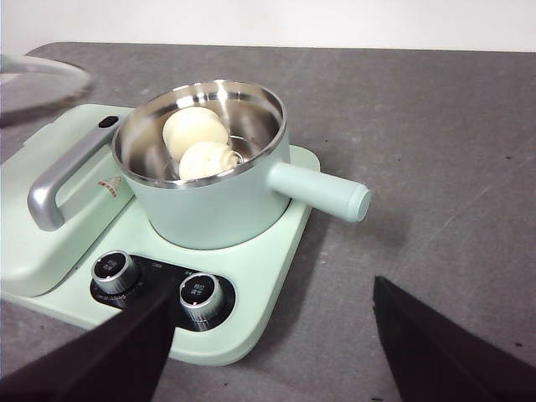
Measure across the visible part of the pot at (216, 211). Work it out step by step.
Real span: about 16.0 cm
Edge pixels: (223, 81), (253, 236)
Span in pixels = sqrt((253 - 223)^2 + (236 - 81)^2) = 158 px
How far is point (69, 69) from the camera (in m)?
0.372
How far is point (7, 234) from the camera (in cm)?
34.2
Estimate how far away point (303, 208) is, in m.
0.368
